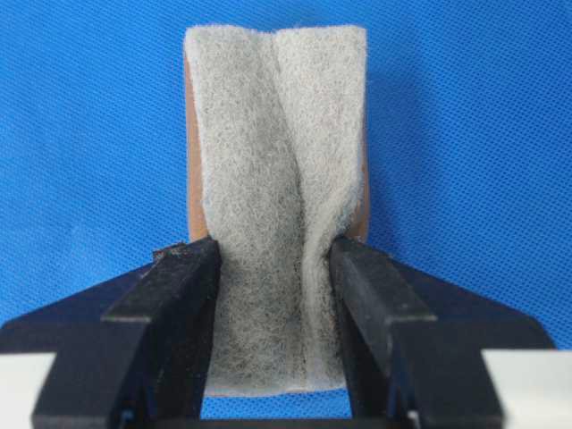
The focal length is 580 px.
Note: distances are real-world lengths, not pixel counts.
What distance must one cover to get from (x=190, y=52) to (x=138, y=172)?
0.166ft

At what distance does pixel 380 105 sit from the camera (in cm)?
19.0

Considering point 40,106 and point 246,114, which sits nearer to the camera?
point 246,114

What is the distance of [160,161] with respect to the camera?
189mm

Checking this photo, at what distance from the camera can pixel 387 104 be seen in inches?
7.50

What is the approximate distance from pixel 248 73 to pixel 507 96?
0.09 metres

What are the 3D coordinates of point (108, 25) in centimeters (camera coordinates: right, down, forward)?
(-5.9, -6.7, 19.7)

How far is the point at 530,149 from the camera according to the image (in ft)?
0.61

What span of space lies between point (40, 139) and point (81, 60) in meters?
0.03

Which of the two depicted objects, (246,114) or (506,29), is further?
(506,29)

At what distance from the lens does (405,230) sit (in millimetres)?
184

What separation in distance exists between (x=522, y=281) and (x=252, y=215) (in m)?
0.09

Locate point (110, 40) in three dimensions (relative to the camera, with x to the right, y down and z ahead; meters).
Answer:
(-0.058, -0.062, 0.197)

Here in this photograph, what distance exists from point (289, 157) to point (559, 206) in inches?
3.57

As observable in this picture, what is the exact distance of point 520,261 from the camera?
18.1 cm

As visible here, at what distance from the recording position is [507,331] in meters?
0.08

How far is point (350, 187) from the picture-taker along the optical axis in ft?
0.49

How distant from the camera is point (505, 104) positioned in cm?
18.9

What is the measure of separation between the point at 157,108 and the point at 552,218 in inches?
5.18

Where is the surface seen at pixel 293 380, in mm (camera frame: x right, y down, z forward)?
(3, 42, 155)

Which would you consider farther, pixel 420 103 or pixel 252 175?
pixel 420 103
